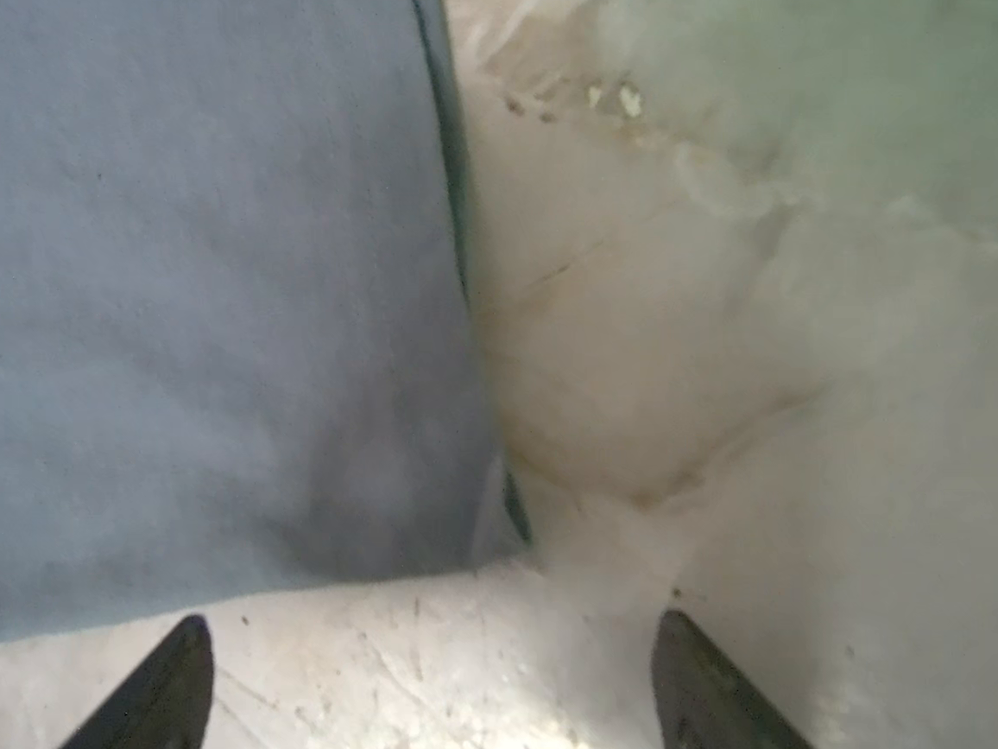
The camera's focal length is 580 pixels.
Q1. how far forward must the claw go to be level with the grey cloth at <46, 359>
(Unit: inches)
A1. Approximately 2.0 inches.

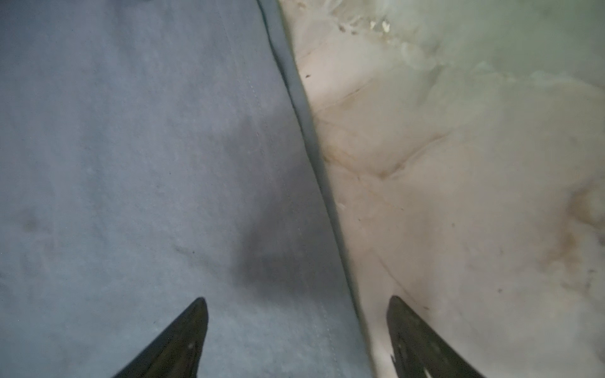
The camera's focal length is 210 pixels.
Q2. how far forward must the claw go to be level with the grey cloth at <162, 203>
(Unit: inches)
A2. Approximately 1.6 inches.

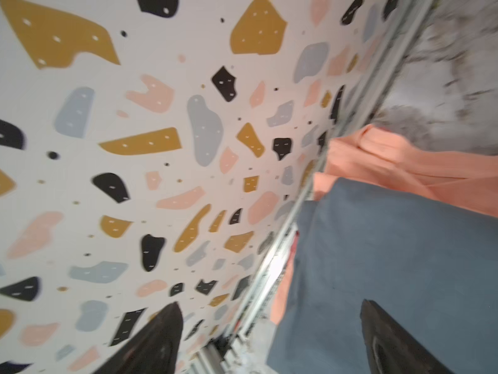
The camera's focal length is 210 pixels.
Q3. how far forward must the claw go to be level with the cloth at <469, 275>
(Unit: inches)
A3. Approximately 1.7 inches.

